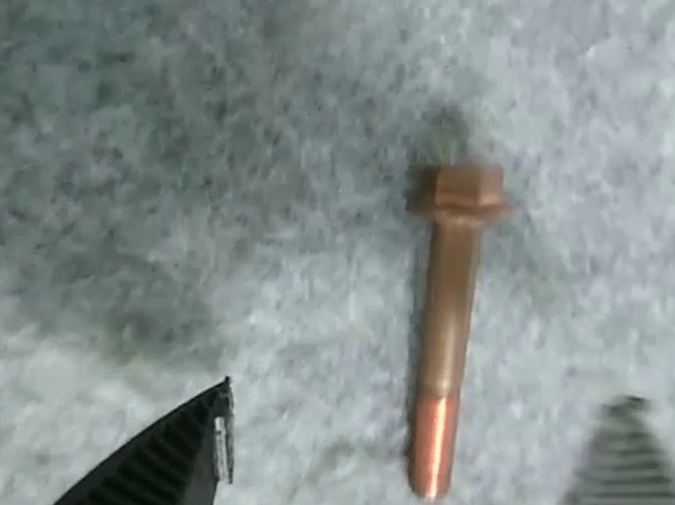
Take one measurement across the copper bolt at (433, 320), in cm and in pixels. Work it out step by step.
Real span ≈ 6.2 cm
Opposite edges: (409, 432), (469, 161)
Span in pixels = √((469 - 409)² + (432 - 161)²) = 278 px
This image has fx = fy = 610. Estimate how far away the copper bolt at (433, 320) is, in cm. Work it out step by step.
Distance from the camera = focal length · real span / span in pixels = 610 · 6.2 / 278 = 13.6 cm
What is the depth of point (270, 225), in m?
0.125
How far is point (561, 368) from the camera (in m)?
0.147
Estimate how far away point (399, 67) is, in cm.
12.4
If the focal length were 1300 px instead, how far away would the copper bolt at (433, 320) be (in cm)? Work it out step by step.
Distance from the camera = focal length · real span / span in pixels = 1300 · 6.2 / 278 = 29.0 cm
